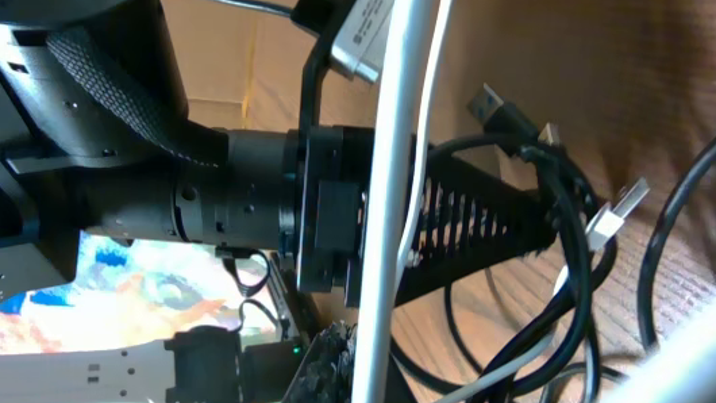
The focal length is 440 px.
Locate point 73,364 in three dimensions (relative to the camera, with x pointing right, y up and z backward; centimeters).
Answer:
(-24.4, -14.0, -36.0)

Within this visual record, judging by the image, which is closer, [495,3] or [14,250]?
[14,250]

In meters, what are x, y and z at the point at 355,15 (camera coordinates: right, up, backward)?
(-0.001, 0.074, -0.176)

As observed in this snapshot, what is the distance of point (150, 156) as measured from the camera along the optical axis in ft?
0.558

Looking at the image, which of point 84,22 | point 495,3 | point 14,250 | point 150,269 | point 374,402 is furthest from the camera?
point 150,269

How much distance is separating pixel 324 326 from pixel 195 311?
0.703 metres

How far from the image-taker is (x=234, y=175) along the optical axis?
7.04 inches

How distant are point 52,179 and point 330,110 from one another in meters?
0.333

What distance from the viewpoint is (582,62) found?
0.202 meters

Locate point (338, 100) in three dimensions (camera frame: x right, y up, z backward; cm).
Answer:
(-2.1, 10.4, -45.7)

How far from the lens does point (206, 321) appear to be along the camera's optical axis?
3.609 feet

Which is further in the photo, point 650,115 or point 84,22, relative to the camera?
point 650,115

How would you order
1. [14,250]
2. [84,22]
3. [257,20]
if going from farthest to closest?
[257,20] → [14,250] → [84,22]

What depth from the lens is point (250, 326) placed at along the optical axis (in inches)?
22.03

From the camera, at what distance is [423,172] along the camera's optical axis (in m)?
0.147

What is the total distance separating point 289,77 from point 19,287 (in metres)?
0.500

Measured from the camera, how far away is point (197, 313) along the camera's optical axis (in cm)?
108.3

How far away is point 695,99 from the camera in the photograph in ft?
0.528

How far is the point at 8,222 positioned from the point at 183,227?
6.6 cm

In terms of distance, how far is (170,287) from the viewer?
1.027 meters

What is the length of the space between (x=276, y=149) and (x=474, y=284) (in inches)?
5.89

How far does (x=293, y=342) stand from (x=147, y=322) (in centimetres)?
72.6

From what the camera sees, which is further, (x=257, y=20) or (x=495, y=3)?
(x=257, y=20)
